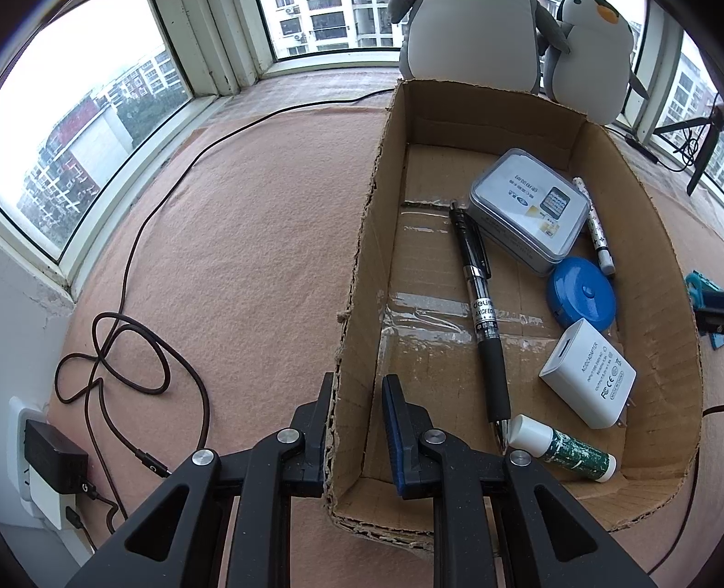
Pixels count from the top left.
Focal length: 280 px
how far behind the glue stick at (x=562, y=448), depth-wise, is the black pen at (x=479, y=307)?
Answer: around 0.043 m
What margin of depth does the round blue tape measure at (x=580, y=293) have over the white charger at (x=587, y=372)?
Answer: around 0.031 m
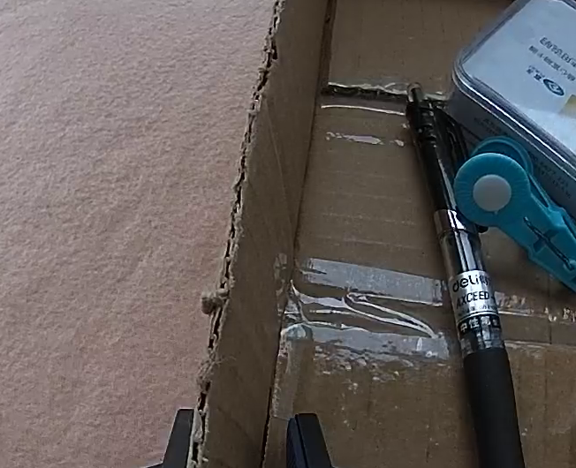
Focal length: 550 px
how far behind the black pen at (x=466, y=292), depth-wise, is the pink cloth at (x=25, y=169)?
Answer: around 0.047 m
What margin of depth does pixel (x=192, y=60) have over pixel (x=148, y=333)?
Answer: around 0.057 m
